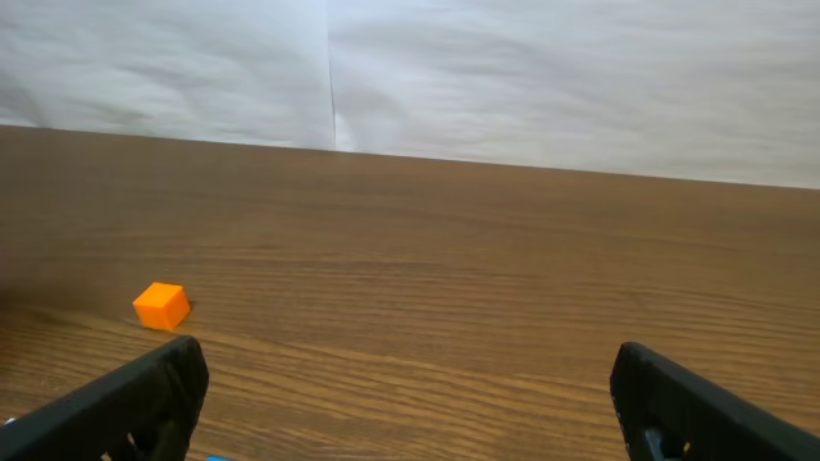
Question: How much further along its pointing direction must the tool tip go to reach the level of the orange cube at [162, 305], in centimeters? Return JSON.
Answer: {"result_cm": 18.7}

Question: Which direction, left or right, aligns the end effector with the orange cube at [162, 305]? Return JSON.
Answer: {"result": "left"}

